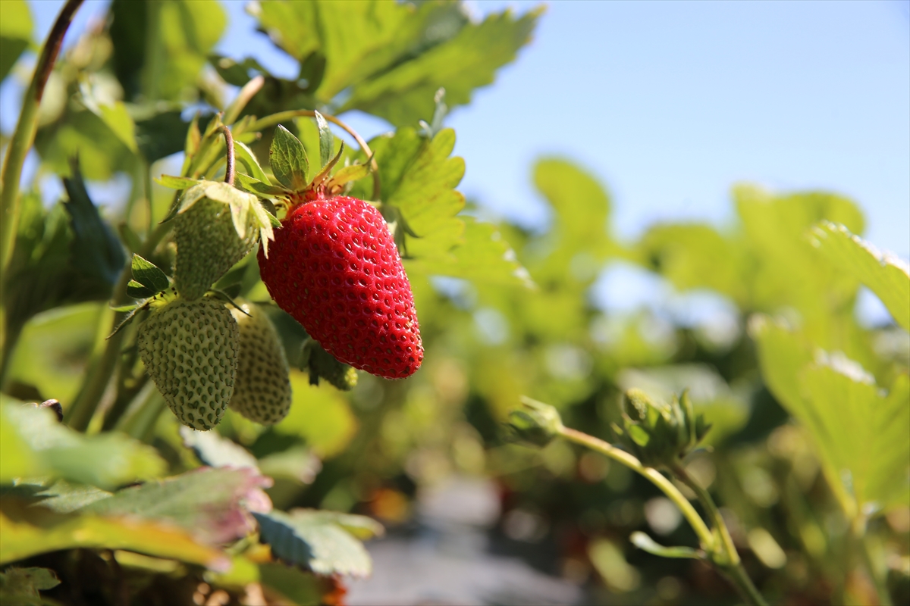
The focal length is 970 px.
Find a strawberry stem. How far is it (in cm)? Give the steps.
Location: (335, 122)
Endpoints: (260, 118), (378, 165)
Size in the image = √((378 − 260)² + (165 − 118)²) = 127 px
True size ≈ 2.8 cm
Distance from the camera = focal length × true size / size in the image = 970 × 2.8 / 127 = 21.4 cm
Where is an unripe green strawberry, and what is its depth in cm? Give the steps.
Location: (192, 358)
Endpoints: (180, 298), (205, 429)
Size in the image = √((205 − 180)² + (429 − 298)²) = 133 px
True size ≈ 2.6 cm
Distance from the camera = focal length × true size / size in the image = 970 × 2.6 / 133 = 19.0 cm
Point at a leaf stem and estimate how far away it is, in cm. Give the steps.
Location: (111, 346)
Endpoints: (76, 428), (158, 224)
Size in the image = √((158 − 76)² + (428 − 224)²) = 220 px
True size ≈ 5.2 cm
Distance from the camera = focal length × true size / size in the image = 970 × 5.2 / 220 = 22.9 cm
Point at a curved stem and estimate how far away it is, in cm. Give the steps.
Location: (651, 476)
Endpoints: (563, 427), (713, 536)
Size in the image = √((713 − 563)² + (536 − 427)²) = 185 px
True size ≈ 4.3 cm
Distance from the camera = focal length × true size / size in the image = 970 × 4.3 / 185 = 22.5 cm
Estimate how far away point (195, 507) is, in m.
0.18
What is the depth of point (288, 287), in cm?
20.1
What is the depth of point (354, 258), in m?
0.20
